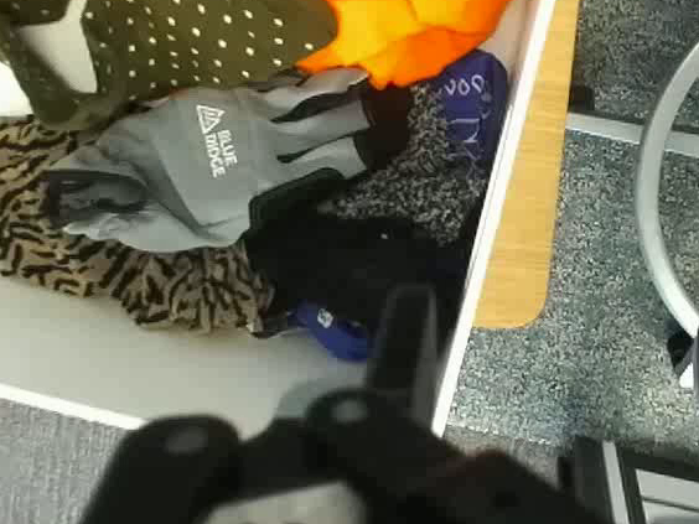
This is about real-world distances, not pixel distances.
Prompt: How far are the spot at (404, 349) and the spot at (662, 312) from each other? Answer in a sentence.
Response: distance from the spot at (404, 349) to the spot at (662, 312) is roughly 126.0 centimeters

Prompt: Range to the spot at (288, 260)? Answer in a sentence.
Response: Relative to the camera, the spot at (288, 260) sits at a depth of 52.7 centimeters.

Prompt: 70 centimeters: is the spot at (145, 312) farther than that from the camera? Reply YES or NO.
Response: NO

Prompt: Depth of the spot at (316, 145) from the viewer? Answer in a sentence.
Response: The depth of the spot at (316, 145) is 52.2 centimeters.

